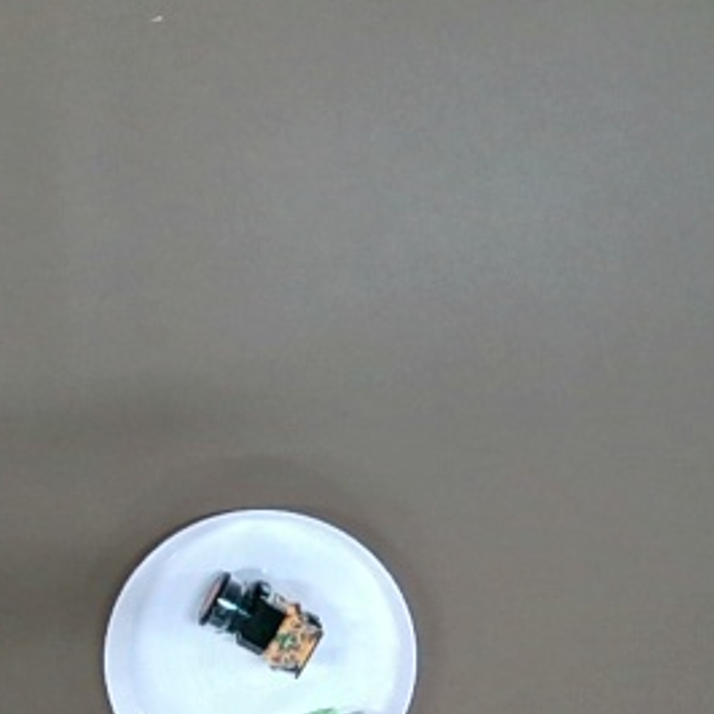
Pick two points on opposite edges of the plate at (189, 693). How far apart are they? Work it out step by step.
Real size ≈ 18.5 cm
Opposite edges: (106, 660), (414, 660)
Apparent size = 414 − 106 = 308 px
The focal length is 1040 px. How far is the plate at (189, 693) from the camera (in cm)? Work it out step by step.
Distance from the camera = focal length × real size ÷ apparent size = 1040 × 18.5 ÷ 308 = 62.5 cm
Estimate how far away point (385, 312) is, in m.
0.61
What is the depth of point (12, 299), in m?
0.60
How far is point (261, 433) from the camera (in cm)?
61.5
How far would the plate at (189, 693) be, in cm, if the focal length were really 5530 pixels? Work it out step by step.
Distance from the camera = focal length × real size ÷ apparent size = 5530 × 18.5 ÷ 308 = 332.2 cm
